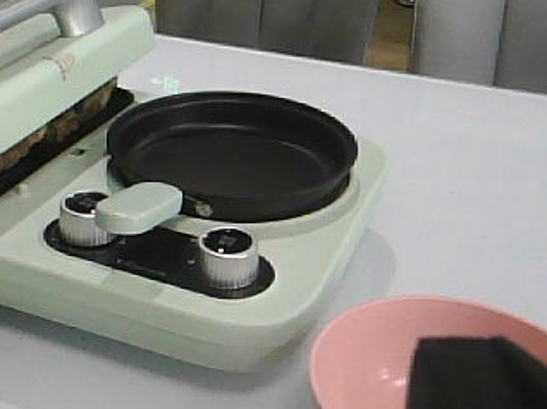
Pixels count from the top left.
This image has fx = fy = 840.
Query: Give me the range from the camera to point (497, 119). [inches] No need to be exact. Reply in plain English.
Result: The estimated depth of point (497, 119) from the camera is 32 inches.
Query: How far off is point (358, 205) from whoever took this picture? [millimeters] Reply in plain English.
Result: Along the camera's viewing axis, point (358, 205) is 530 millimeters out.
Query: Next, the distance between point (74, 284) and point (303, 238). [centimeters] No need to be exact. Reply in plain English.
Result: The vector from point (74, 284) to point (303, 238) has a length of 13 centimeters.
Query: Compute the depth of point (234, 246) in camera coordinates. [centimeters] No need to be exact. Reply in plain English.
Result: In camera coordinates, point (234, 246) has a depth of 44 centimeters.
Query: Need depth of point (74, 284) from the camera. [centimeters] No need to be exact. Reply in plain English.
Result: From the viewpoint of this photo, point (74, 284) is 43 centimeters away.
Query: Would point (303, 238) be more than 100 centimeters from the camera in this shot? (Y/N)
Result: N
